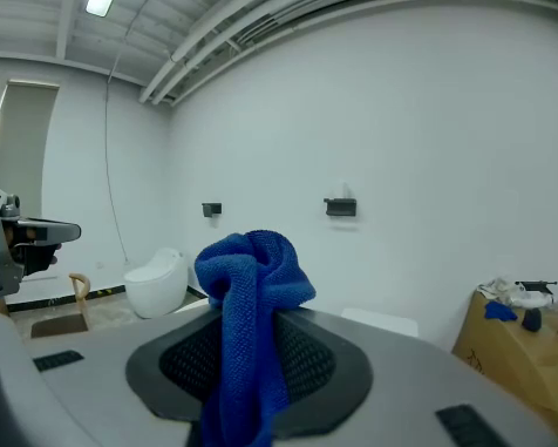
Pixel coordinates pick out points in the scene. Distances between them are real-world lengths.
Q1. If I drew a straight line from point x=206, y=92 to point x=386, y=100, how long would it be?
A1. 177 cm.

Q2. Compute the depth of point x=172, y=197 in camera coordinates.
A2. 202 cm.

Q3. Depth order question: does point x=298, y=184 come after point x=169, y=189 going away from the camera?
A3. No.

